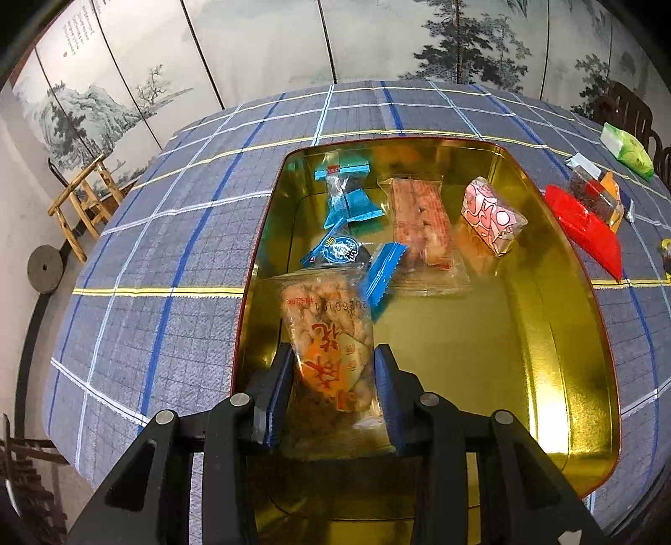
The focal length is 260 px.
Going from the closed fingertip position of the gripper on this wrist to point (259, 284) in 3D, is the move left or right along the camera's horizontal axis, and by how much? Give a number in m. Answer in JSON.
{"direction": "left", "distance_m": 0.036}

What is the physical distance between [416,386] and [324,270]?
0.075 metres

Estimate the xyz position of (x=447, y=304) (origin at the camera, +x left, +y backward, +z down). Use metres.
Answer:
(-0.070, -0.148, 0.012)

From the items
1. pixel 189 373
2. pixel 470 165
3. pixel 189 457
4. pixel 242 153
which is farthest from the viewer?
pixel 242 153

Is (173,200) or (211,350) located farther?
(173,200)

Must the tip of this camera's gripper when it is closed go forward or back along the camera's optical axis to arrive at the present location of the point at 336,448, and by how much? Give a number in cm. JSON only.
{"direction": "back", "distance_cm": 3.3}

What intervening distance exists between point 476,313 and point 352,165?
14.0 centimetres

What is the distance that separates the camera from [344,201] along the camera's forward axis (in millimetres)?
177

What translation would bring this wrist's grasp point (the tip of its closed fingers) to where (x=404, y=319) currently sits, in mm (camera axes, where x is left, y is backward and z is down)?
(-42, -17, -14)

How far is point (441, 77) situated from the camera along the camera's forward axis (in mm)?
708

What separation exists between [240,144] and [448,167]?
0.288 metres

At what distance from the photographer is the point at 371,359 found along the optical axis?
11.1 centimetres

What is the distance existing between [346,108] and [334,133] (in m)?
0.094

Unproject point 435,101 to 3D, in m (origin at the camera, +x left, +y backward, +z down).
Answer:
(-0.165, -0.320, -0.300)

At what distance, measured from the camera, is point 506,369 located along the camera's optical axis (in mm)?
120

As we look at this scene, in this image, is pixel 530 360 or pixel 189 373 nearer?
pixel 530 360

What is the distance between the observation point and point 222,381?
0.473ft

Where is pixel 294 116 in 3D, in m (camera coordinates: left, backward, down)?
(0.063, -0.342, -0.267)

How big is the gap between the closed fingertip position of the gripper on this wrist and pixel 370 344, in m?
0.024

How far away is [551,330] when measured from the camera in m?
0.121

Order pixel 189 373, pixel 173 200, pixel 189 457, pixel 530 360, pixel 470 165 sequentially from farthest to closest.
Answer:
1. pixel 173 200
2. pixel 470 165
3. pixel 189 373
4. pixel 530 360
5. pixel 189 457

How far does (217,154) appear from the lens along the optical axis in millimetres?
317

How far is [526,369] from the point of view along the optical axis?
0.384 feet

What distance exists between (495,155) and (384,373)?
18.6 centimetres

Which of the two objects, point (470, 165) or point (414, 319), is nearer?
point (414, 319)

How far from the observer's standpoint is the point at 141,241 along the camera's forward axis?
241mm

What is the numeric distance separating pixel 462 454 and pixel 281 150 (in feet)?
1.066
